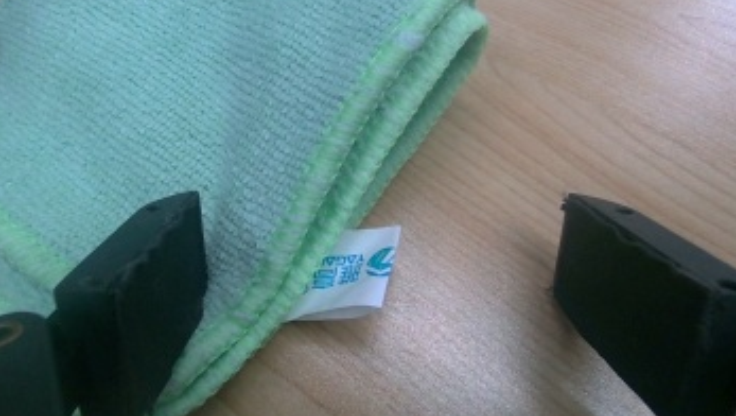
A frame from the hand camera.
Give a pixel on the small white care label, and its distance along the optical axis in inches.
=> column 348, row 274, 3.4 in
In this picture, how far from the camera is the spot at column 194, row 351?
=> 3.1 in.
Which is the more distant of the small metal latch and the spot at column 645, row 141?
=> Small metal latch not found.
